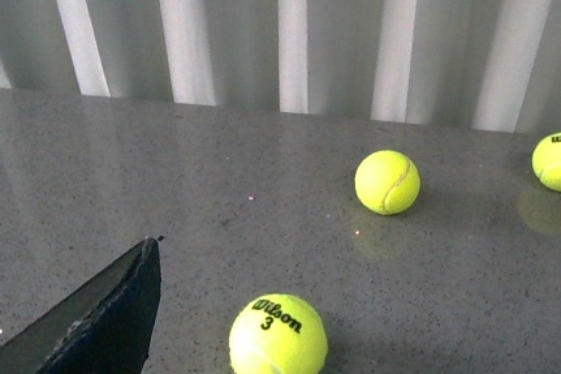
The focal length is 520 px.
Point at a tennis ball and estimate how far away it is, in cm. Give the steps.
Pixel: (276, 336)
Edges: (229, 344), (327, 344)
Apparent size = 327 - 229 = 98 px
Actual size ≈ 6.7 cm
Distance = focal length * actual size / apparent size = 520 * 6.7 / 98 = 35.6 cm
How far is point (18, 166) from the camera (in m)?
0.599
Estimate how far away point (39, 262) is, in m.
0.469
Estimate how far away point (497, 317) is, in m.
0.436
